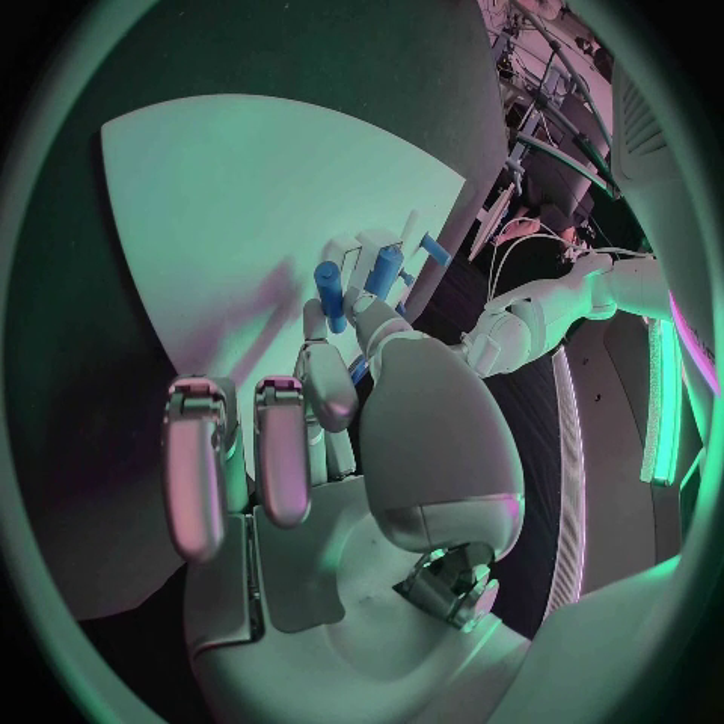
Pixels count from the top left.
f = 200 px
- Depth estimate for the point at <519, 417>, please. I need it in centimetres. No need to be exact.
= 133
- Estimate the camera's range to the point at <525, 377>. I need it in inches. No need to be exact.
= 64
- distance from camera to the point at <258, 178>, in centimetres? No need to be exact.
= 7
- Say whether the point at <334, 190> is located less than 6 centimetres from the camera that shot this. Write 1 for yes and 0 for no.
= 0
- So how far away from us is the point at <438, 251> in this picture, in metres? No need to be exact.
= 0.23
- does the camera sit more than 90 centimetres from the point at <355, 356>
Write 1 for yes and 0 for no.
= 0
